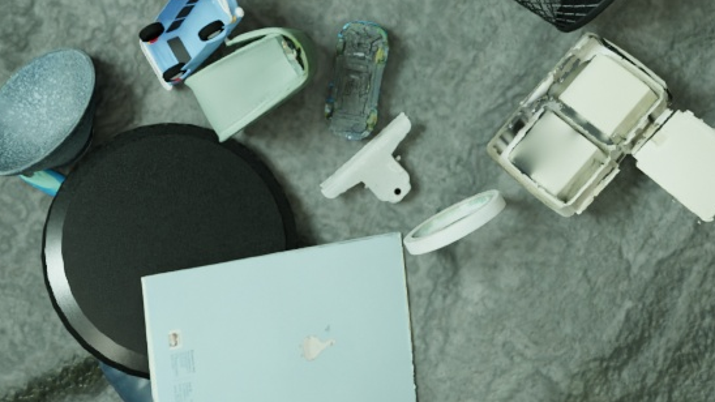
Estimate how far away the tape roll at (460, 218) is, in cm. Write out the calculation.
Edges: (405, 249), (502, 196)
Real span: about 9.5 cm
Apparent span = sqrt((502 - 405)^2 + (249 - 196)^2) = 111 px
Focal length: about 1200 px
Depth = focal length * real span / apparent span = 1200 * 9.5 / 111 = 102.7 cm
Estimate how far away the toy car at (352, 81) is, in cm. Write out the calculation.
Edges: (366, 21), (347, 140)
Real span: about 10.7 cm
Apparent span = sqrt((366 - 347)^2 + (140 - 21)^2) = 121 px
Depth = focal length * real span / apparent span = 1200 * 10.7 / 121 = 106.1 cm
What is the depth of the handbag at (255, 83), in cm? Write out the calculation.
Edges: (201, 110), (304, 38)
Real span: about 10.8 cm
Apparent span = sqrt((304 - 201)^2 + (110 - 38)^2) = 126 px
Depth = focal length * real span / apparent span = 1200 * 10.8 / 126 = 102.9 cm
